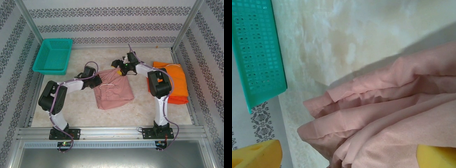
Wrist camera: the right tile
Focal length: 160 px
Tell me the distance from the viewpoint to the basket seen at x=250, y=47. -> 0.38 metres
checking depth order, pixel x=447, y=123 or the pink cloth seen at x=397, y=126 nearer the camera? -> pixel x=447, y=123
Looking at this photo, what's the depth of pixel x=445, y=53? -> 0.09 metres
Could you work out the distance between the basket seen at x=250, y=47 and the pink cloth seen at x=397, y=126? -> 0.40 metres
Estimate the real-world distance between pixel x=374, y=103 and pixel x=263, y=144. -> 0.09 metres
How far does the camera sit from pixel x=263, y=144? -> 0.08 metres
